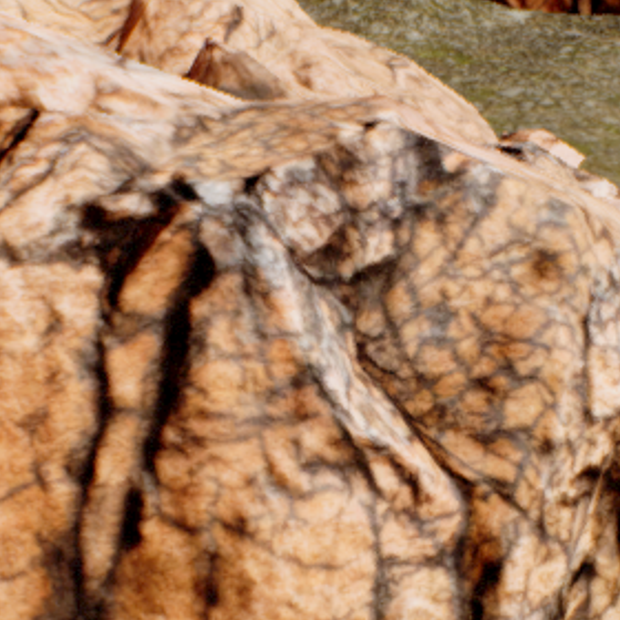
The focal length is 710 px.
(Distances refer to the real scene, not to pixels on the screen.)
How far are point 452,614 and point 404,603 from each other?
0.58m

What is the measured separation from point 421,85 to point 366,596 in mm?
21818

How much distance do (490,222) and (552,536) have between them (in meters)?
4.02

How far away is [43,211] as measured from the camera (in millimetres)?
8900

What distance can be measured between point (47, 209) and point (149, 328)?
197 cm

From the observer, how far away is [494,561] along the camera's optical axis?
297 inches

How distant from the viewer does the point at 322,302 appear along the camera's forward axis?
8.53 metres

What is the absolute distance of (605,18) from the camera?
41997 millimetres

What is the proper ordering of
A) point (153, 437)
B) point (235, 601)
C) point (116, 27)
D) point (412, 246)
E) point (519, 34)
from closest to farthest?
1. point (235, 601)
2. point (153, 437)
3. point (412, 246)
4. point (116, 27)
5. point (519, 34)

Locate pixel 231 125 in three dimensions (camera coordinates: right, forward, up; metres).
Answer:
(-0.99, 10.48, 2.51)

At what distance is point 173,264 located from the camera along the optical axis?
815 centimetres

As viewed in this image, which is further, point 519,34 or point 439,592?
point 519,34

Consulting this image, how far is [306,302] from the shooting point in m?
8.16

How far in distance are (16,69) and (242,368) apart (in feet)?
18.7

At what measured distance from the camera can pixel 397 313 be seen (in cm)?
892

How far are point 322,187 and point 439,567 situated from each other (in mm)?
4820

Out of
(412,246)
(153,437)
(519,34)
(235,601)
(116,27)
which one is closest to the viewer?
(235,601)

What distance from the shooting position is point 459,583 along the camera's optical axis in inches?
297

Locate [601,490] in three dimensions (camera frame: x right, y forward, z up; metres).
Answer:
(3.67, 8.27, -2.28)

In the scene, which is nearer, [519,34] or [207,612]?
[207,612]

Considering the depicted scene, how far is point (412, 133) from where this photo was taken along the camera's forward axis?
958 centimetres

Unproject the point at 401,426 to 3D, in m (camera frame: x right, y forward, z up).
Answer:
(1.11, 8.10, -1.38)

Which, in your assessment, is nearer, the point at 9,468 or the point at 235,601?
the point at 235,601
